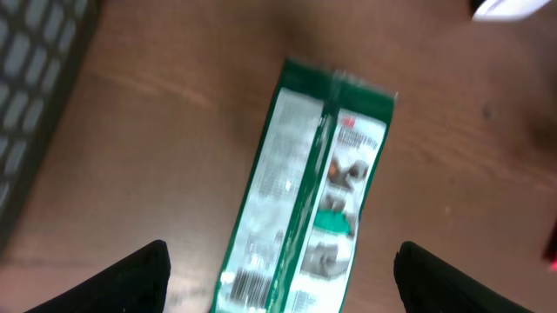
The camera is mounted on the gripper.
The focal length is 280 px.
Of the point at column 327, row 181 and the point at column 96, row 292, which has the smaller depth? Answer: the point at column 96, row 292
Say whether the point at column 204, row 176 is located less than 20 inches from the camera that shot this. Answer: yes
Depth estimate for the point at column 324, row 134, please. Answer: roughly 12.1 inches
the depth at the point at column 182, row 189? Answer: roughly 11.6 inches
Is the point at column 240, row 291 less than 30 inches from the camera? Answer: yes
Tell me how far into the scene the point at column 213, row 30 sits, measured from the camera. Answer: roughly 12.3 inches
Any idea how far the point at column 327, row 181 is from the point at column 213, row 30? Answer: roughly 8.2 inches
